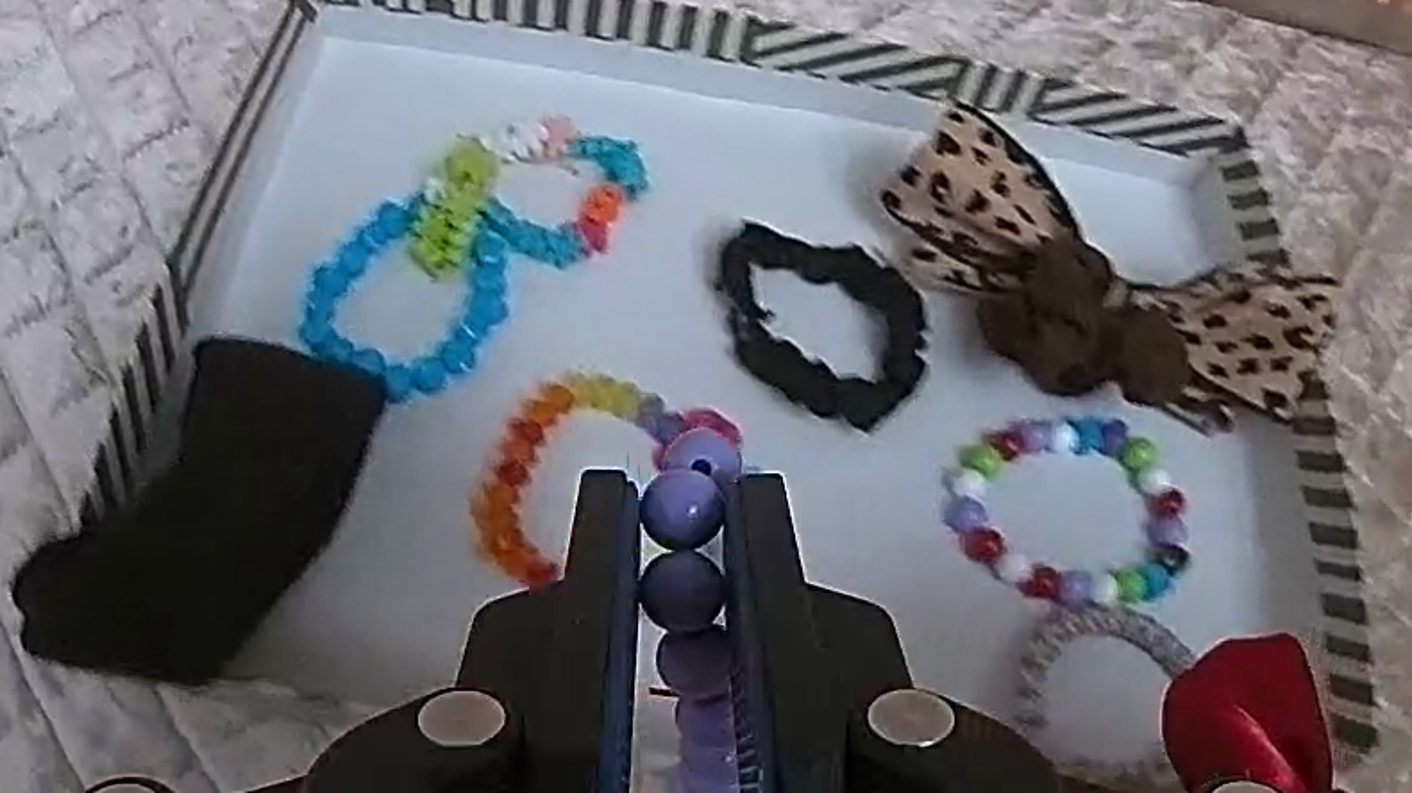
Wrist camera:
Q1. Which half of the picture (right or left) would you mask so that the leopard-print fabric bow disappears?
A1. right

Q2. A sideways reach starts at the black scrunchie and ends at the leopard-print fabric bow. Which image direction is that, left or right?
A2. right

